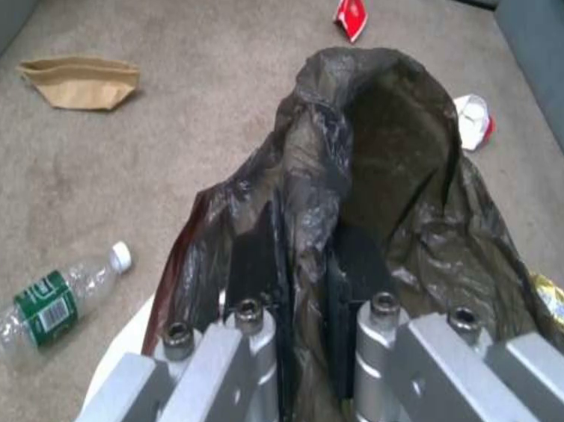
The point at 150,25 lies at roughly 90.2 centimetres from the camera.
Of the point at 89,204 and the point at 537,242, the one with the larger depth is the point at 537,242.
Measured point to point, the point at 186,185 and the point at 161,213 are 6.6 centimetres apart.
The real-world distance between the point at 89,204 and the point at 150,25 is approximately 45.3 centimetres.
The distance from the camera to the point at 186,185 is 67.0 centimetres.
